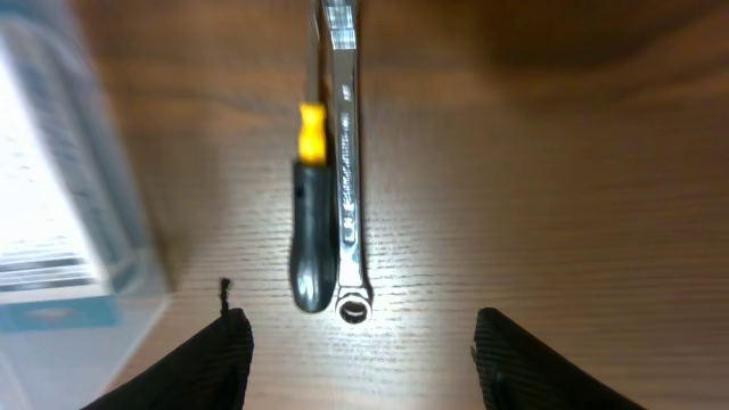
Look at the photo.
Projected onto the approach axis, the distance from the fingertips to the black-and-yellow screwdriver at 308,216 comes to 7 centimeters.
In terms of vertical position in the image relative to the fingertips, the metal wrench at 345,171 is further up.
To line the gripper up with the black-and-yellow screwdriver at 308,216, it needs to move 2 centimeters to the left.
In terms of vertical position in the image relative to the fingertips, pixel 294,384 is further down.
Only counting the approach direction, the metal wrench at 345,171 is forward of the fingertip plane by 8 centimeters.
